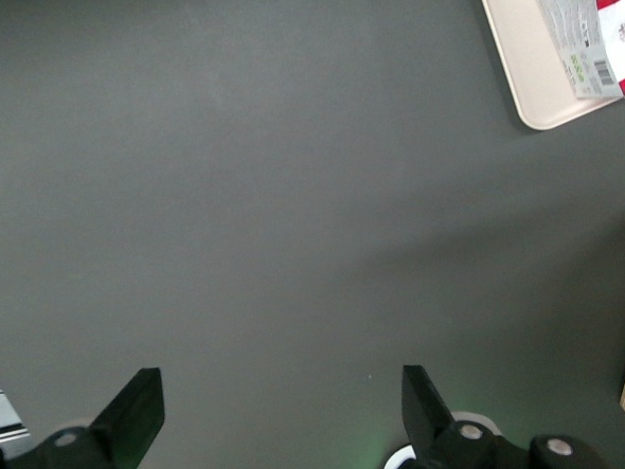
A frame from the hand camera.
Which is nearer in depth, point x=433, y=374 or point x=228, y=67?
Answer: Point x=228, y=67
Say whether point x=328, y=36 is located less than 130 centimeters from the camera that shot this. Yes or no?
Answer: Yes
How much distance separates the camera from point x=465, y=287, in cm? A rough figure will do.
Answer: 59 centimeters
how far is point x=228, y=67 from point x=247, y=159 in real life
I need it in cm. A rough figure will do.
Answer: 12 centimeters
Find the distance between point x=247, y=159 and the camera. I need it in cm. A rough figure will do.
Answer: 56 centimeters
Estimate the distance from the camera to point x=487, y=399. I need it in cm. A rough figure will do.
Answer: 64 centimeters
